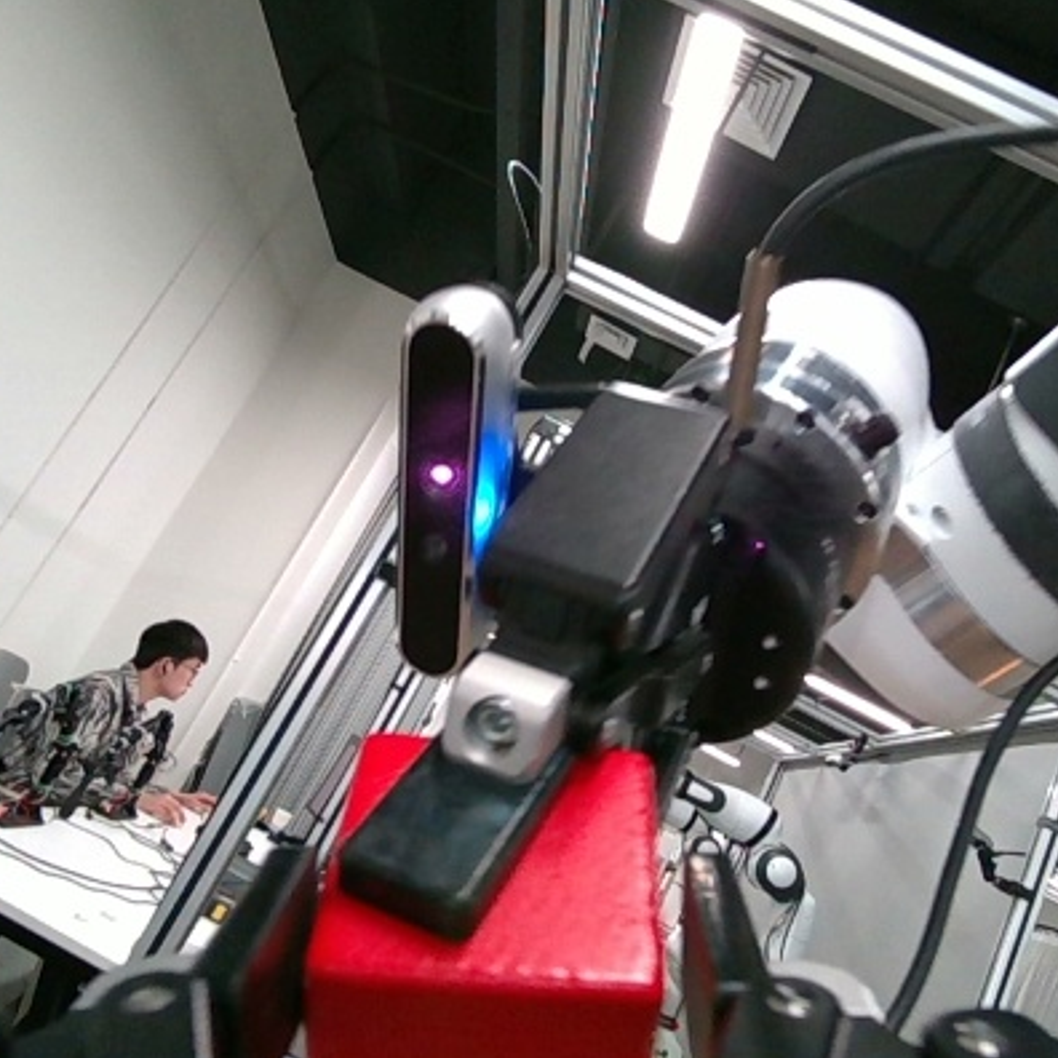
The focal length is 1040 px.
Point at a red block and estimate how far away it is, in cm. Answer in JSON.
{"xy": [514, 1029], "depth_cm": 12.5}
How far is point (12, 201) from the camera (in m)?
3.12
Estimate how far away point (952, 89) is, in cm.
78.3
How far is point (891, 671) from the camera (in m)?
0.38
